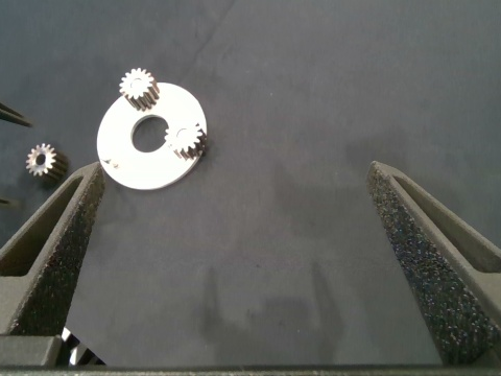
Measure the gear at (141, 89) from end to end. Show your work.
True size ≈ 4.7 cm
Edges: (126, 74), (155, 102)
Size in pixels = √((155 − 126)² + (102 − 74)²) = 40 px
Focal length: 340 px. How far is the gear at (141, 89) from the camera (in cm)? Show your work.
Distance = focal length × true size ÷ size in pixels = 340 × 4.7 ÷ 40 = 40.0 cm
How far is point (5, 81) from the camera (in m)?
0.498
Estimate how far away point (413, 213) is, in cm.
9.5
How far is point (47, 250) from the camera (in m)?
0.083
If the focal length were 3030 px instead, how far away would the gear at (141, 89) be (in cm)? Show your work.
Distance = focal length × true size ÷ size in pixels = 3030 × 4.7 ÷ 40 = 356.0 cm
